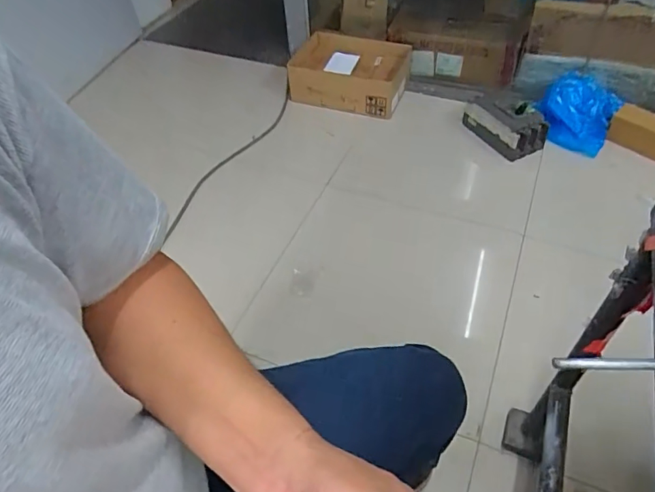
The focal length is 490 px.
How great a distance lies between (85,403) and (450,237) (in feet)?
4.130

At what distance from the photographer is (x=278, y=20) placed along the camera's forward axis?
2.050 metres

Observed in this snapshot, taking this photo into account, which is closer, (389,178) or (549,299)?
(549,299)

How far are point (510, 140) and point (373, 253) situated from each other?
1.787 feet

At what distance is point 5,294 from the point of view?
0.211m

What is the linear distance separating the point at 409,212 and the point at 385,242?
0.135 m

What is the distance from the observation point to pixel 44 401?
221 millimetres

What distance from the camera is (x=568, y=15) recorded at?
139.3 cm

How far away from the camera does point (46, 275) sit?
241 millimetres

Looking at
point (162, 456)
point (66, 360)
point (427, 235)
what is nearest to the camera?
point (66, 360)

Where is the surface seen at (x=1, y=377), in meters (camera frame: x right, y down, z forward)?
(-0.132, 0.053, 0.205)

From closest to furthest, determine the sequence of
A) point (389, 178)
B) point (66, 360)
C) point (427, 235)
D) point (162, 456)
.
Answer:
point (66, 360) < point (162, 456) < point (427, 235) < point (389, 178)

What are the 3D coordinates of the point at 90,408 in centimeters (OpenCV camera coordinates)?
(-12.1, 8.3, 25.8)

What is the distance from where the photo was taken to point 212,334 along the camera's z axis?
1.196 ft

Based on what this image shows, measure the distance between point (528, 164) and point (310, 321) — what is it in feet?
2.811

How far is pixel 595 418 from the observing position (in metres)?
0.883

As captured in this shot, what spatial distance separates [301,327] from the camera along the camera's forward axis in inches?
65.19

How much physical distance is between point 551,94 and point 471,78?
284mm

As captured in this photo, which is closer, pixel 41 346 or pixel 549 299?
pixel 41 346

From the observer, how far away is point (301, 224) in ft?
5.448

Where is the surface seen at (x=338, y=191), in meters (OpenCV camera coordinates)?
(0.036, -0.171, 1.503)

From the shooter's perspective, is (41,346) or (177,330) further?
(177,330)

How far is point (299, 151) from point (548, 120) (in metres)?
0.823
